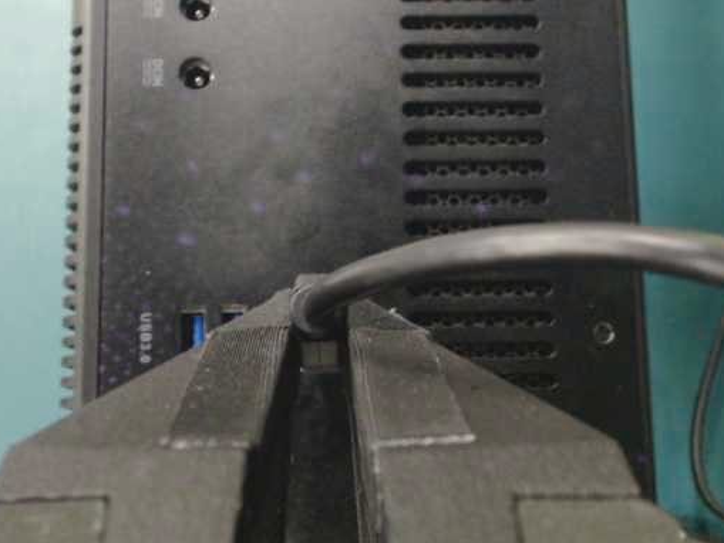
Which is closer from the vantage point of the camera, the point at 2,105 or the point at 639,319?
the point at 639,319

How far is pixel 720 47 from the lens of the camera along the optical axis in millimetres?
418

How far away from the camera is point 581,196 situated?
208mm

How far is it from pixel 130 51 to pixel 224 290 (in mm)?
59

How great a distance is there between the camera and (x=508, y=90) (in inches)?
8.43

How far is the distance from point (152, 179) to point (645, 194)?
10.51 inches

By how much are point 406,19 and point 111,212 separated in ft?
0.269

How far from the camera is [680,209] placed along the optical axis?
407 mm

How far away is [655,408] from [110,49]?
0.284 meters

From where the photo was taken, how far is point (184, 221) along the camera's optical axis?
0.654 feet

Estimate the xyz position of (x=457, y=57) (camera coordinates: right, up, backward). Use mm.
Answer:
(22, 50, -218)

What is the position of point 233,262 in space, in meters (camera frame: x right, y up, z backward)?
(-0.027, 0.002, -0.198)

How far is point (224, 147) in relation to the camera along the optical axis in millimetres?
204

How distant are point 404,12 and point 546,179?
0.169ft

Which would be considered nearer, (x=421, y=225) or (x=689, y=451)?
(x=421, y=225)

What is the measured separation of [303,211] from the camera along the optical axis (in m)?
0.201

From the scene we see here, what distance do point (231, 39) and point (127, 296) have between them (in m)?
0.064

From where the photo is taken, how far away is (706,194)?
0.409 m

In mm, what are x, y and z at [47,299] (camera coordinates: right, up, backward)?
(-130, -11, -377)

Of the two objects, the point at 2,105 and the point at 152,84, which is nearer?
the point at 152,84

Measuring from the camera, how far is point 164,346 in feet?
0.633
